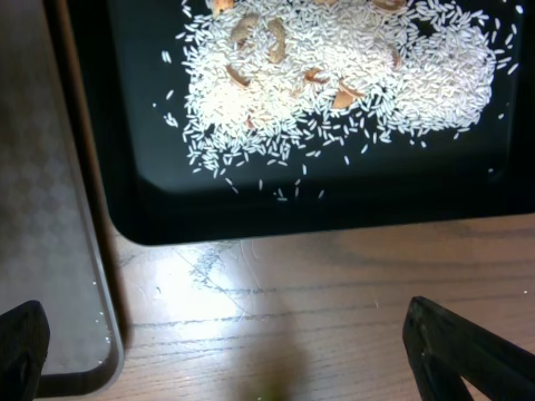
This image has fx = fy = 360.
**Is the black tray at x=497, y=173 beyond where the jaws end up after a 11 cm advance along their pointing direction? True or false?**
True

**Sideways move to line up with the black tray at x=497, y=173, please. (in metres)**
Right: 0.186 m

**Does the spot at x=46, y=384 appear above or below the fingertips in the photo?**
Below

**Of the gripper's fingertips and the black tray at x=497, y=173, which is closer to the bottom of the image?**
The gripper's fingertips

